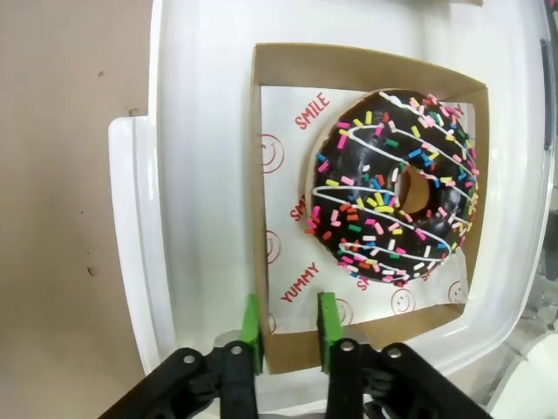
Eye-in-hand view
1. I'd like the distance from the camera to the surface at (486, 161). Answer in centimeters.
14.4 centimeters
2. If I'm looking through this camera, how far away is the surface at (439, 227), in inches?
5.2 inches
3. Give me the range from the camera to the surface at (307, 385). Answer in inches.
7.0 inches
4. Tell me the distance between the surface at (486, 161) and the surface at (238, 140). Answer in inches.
5.1 inches
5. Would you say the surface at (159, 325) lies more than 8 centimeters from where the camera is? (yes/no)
yes
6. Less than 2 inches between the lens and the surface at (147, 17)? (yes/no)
no
